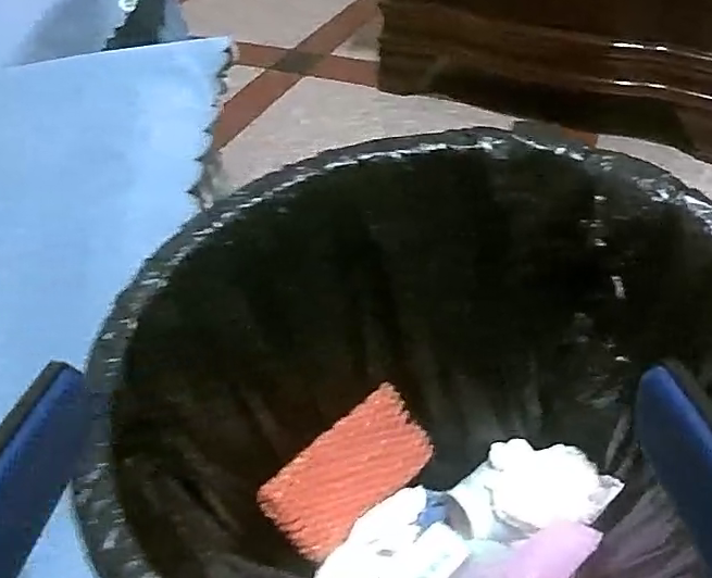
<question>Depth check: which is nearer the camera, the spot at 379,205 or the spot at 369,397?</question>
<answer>The spot at 379,205.</answer>
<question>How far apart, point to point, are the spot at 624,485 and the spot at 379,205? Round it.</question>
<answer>0.25 m.</answer>
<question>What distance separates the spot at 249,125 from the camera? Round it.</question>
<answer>1.42 m.</answer>
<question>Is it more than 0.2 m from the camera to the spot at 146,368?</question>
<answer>Yes.</answer>
